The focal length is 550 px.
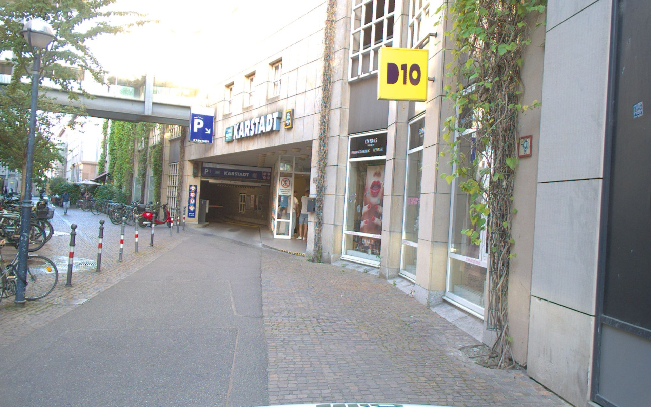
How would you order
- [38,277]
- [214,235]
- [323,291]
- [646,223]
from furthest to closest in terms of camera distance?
1. [214,235]
2. [323,291]
3. [38,277]
4. [646,223]

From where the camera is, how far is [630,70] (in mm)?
4109

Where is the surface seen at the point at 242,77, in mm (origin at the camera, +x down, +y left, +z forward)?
(-4595, 3476, 21474)

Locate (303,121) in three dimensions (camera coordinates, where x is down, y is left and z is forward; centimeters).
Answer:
(-224, 81, 1640)

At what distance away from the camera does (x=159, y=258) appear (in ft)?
47.4

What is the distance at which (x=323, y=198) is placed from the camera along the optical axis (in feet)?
48.8

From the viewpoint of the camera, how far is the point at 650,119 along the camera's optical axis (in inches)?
150

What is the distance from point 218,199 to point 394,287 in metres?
30.4

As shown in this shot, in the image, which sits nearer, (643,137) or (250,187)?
(643,137)

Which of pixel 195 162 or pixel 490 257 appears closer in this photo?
pixel 490 257

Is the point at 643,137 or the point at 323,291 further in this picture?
the point at 323,291

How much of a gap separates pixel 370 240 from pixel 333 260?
1.38 metres

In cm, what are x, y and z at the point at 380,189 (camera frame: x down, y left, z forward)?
(-25, -122, 1350)

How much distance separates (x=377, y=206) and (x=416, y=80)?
4.89 metres

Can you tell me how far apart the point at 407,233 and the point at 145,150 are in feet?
97.6

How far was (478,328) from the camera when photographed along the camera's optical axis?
6.97 meters

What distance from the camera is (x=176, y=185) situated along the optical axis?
103 feet

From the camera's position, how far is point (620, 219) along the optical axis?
414cm

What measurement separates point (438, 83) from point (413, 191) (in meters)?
3.23

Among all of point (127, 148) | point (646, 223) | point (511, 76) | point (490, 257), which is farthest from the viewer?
point (127, 148)

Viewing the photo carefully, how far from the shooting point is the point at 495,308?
5885mm

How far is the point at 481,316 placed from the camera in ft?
23.9

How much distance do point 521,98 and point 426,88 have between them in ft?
11.1
